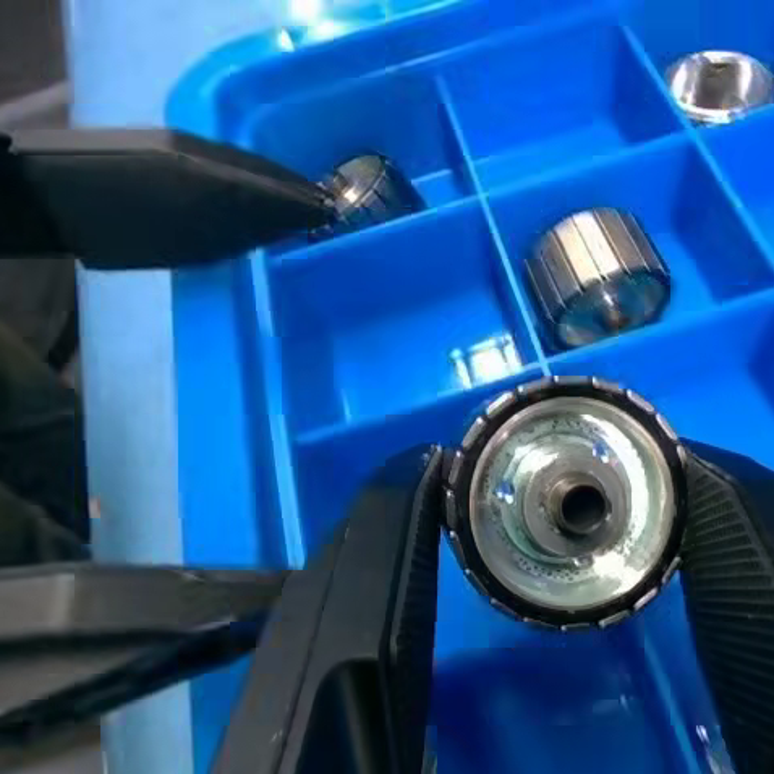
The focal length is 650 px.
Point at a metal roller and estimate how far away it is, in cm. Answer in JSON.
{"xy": [598, 274], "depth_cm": 14.6}
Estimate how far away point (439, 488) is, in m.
0.092
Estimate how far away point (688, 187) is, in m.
0.163
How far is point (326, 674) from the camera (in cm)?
5.7
